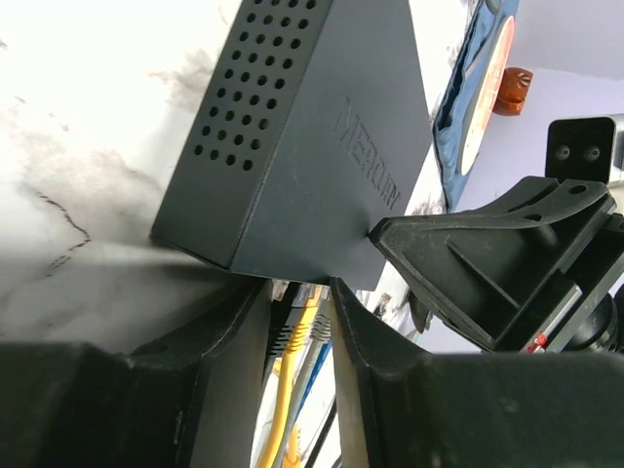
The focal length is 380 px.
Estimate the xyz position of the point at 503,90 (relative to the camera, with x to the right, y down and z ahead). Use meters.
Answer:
(0.326, -0.256, 0.653)

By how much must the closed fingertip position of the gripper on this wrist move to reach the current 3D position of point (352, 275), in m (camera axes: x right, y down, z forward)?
(0.023, -0.002, 0.023)

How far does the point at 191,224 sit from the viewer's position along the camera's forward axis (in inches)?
3.51

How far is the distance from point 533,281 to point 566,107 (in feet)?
2.224

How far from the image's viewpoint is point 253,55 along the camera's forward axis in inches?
3.63

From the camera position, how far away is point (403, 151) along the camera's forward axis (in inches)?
7.08

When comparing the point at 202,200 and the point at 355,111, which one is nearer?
the point at 202,200

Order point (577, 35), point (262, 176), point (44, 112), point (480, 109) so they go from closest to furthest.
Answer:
point (44, 112)
point (262, 176)
point (480, 109)
point (577, 35)

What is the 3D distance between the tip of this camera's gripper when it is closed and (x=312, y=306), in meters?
0.017

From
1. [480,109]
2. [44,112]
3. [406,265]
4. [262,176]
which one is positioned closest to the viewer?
[44,112]

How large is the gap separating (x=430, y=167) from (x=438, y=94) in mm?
93

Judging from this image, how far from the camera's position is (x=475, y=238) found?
18.3 cm

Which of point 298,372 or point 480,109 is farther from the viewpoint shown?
point 480,109

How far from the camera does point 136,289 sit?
9.5cm

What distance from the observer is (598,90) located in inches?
26.89

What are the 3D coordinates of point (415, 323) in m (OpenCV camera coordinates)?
(0.145, 0.121, 0.545)

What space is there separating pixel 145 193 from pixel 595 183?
0.208m

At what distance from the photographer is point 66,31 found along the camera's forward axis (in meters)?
0.063

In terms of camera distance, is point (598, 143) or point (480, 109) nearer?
point (598, 143)

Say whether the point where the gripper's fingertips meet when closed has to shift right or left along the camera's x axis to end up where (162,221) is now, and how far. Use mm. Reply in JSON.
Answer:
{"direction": "left", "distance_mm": 31}

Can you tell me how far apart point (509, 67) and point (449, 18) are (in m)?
0.495

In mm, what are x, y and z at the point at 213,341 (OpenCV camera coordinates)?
(-23, 23, 86)

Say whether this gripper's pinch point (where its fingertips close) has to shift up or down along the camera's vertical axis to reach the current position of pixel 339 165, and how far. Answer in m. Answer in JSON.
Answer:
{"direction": "up", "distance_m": 0.042}

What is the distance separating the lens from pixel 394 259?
0.565ft

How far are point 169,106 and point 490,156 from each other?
0.761 m

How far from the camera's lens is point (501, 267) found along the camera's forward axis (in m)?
0.191

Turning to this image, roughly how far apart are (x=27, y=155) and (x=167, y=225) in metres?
0.033
